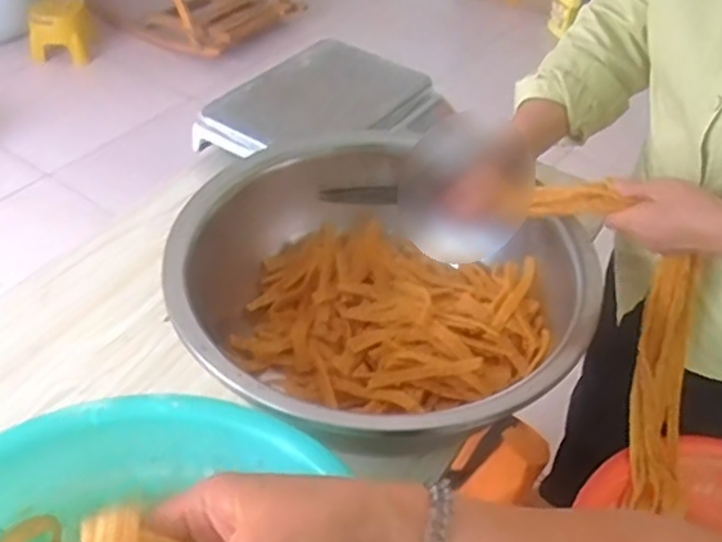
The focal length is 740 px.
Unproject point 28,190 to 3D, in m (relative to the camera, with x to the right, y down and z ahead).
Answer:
(-0.920, -0.222, 2.095)

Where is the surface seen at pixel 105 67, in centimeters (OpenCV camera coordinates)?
(-87.3, -69.7, 258.9)

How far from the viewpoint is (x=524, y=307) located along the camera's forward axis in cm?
89.1

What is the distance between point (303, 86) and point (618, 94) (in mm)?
487

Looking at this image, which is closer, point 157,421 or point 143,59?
point 157,421

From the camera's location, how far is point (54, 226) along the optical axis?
1.964 m

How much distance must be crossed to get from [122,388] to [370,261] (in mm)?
342

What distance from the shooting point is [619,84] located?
868 mm

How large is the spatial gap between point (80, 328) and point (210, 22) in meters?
2.073

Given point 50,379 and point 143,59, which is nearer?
point 50,379

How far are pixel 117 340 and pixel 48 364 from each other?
82 millimetres

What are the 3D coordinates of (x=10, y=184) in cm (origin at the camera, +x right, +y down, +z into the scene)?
(-105.6, -26.1, 228.3)

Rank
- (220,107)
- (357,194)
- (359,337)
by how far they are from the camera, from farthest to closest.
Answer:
(220,107), (359,337), (357,194)

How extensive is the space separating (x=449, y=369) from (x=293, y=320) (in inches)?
8.05

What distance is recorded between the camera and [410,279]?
0.951 meters

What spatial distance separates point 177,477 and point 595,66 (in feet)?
2.053

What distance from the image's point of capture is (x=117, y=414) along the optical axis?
640mm

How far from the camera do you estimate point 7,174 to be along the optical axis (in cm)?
230.5

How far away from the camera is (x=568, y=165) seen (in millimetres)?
1193

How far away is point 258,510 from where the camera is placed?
0.352 metres

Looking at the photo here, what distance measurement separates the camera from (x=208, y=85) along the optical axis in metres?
2.646

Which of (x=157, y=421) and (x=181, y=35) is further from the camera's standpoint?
(x=181, y=35)

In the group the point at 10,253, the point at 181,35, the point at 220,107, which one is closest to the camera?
the point at 220,107
